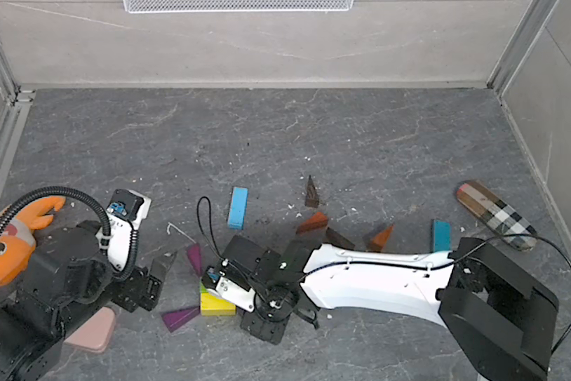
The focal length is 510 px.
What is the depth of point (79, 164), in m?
1.09
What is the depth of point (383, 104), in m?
1.20
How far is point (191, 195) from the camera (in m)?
1.04
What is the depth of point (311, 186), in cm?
102.5
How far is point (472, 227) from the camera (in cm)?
99.6
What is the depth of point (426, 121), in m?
1.17
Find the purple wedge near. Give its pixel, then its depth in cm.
(175, 319), 85.8 cm
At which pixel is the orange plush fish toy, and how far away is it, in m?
(17, 241), 0.884 m
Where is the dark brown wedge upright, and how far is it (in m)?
(312, 199), 1.004 m
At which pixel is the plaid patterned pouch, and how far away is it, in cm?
(503, 221), 96.6 cm
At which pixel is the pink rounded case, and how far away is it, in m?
(96, 335), 0.839 m
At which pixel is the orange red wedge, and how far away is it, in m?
(319, 220), 0.982 m
